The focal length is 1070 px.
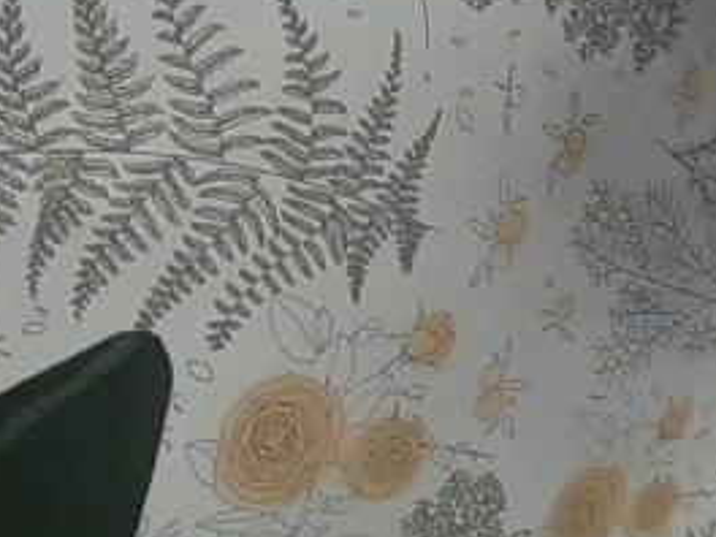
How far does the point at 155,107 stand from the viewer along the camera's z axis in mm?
260

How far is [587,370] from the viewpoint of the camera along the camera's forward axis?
376 millimetres

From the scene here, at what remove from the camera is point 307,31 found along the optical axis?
27.8 centimetres

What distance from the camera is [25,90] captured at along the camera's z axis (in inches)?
9.55

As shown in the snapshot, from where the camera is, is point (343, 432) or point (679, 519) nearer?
point (343, 432)

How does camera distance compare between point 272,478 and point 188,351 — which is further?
point 272,478

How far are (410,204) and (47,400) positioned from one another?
0.20 m

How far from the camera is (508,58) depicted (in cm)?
31.8

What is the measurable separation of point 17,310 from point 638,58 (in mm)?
213

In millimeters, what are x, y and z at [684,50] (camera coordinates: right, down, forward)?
(115, -77, 362)

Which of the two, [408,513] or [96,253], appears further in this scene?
[408,513]

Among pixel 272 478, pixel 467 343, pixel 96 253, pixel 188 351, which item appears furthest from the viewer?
pixel 467 343

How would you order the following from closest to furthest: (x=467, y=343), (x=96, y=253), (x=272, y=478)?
(x=96, y=253)
(x=272, y=478)
(x=467, y=343)

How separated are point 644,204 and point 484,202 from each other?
0.251 ft

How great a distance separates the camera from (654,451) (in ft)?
1.36

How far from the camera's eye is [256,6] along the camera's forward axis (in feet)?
0.88

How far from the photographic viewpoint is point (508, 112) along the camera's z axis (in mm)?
323

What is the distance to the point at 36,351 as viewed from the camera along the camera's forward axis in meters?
0.26

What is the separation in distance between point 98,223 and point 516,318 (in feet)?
0.48

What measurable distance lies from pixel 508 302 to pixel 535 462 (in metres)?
0.07

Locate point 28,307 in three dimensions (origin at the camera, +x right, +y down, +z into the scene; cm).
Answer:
(-7.5, 0.9, 25.6)

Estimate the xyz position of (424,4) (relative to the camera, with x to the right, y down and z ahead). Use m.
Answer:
(0.019, -0.074, 0.296)

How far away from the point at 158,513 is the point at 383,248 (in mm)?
95
